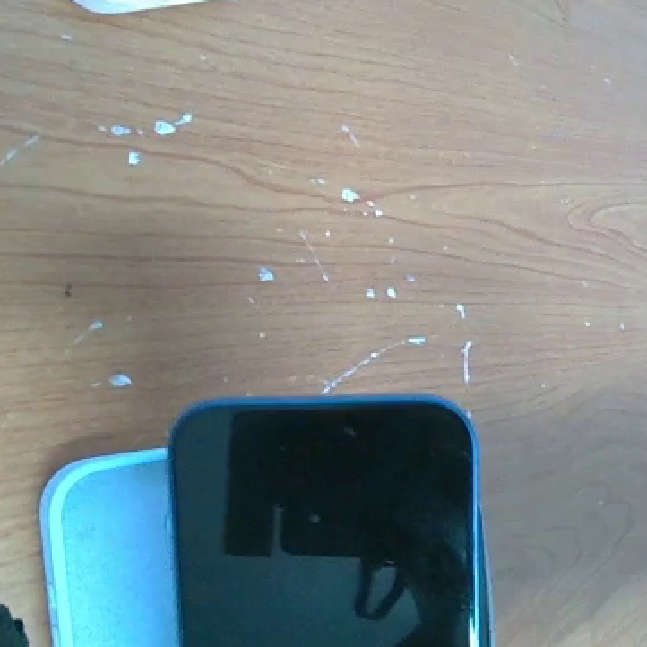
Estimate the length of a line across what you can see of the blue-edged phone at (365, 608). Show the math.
Real size ~ 6.8 cm
Opposite edges: (180, 611), (477, 607)
Apparent size = sqrt((477 - 180)**2 + (611 - 607)**2) = 297 px
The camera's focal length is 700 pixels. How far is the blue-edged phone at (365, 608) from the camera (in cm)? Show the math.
Depth = focal length * real size / apparent size = 700 * 6.8 / 297 = 16.0 cm
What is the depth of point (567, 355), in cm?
38.7
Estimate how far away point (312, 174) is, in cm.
27.1
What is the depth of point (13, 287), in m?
0.196
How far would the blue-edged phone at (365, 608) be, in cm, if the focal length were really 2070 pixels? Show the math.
Depth = focal length * real size / apparent size = 2070 * 6.8 / 297 = 47.4 cm
